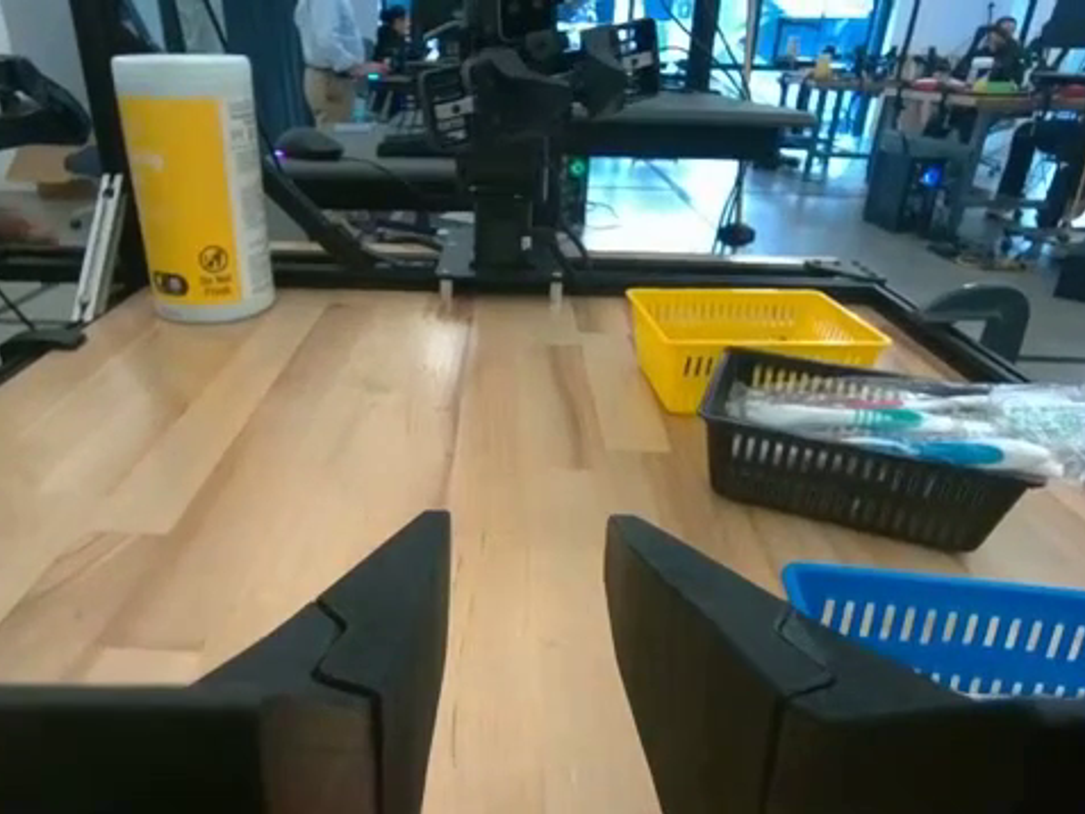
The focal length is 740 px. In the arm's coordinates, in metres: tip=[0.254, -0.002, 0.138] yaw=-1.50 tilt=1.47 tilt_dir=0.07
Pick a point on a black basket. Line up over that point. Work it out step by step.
Black basket: at (936, 503)
Where the gripper would land: below the picture
Error right in the picture ≈ 0.215 m
Error up in the picture ≈ 0.208 m
Picture right, in the arm's axes = (cos(yaw), sin(yaw)) = (cos(-1.50), sin(-1.50)) = (0.071, -0.997)
Picture up, in the arm's axes = (-sin(yaw), cos(yaw)) = (0.997, 0.071)
Move = error right × picture right + error up × picture up = 0.215 × (0.071, -0.997) + 0.208 × (0.997, 0.071) = (0.223, -0.200) m
New position = tip + move = (0.254, -0.002) + (0.223, -0.200) = (0.477, -0.202) m
Length of the move = √(0.223² + (-0.200)²) = 0.300 m
Lined up before the move (within 0.02 m)? 0.300 ≥ 0.02, so no
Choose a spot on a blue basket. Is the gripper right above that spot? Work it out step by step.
Blue basket: at (1001, 637)
Where the gripper would land: below the picture
Error right in the picture ≈ 0.181 m
Error up in the picture ≈ 0.109 m
Picture right, in the arm's axes = (cos(yaw), sin(yaw)) = (cos(-1.50), sin(-1.50)) = (0.071, -0.997)
Picture up, in the arm's axes = (-sin(yaw), cos(yaw)) = (0.997, 0.071)
Move = error right × picture right + error up × picture up = 0.181 × (0.071, -0.997) + 0.109 × (0.997, 0.071) = (0.122, -0.173) m
New position = tip + move = (0.254, -0.002) + (0.122, -0.173) = (0.376, -0.175) m
Length of the move = √(0.122² + (-0.173)²) = 0.212 m
Lined up (within 0.02 m)? 0.212 ≥ 0.02, so no
